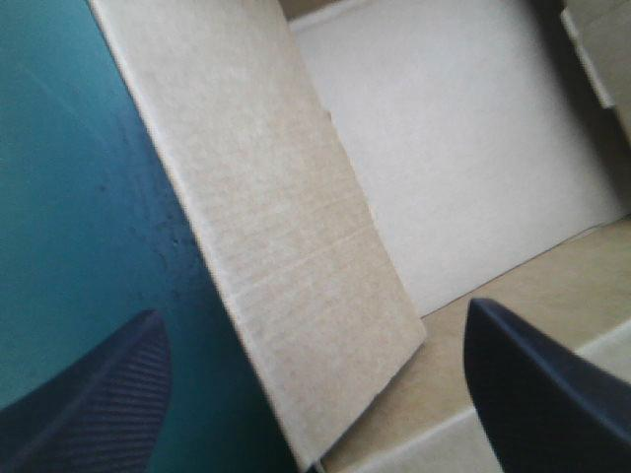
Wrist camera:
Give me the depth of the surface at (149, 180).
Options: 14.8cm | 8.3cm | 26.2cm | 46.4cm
26.2cm
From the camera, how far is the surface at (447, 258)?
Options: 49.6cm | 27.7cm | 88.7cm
27.7cm
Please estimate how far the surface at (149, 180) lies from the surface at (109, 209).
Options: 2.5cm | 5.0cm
2.5cm
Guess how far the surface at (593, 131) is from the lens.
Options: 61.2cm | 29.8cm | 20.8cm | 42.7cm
29.8cm
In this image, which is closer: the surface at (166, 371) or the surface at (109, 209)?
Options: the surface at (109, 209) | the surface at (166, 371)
the surface at (166, 371)
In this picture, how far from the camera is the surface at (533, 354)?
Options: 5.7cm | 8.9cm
8.9cm
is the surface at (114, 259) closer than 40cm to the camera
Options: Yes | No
Yes
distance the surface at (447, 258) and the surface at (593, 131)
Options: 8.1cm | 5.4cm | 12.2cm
12.2cm
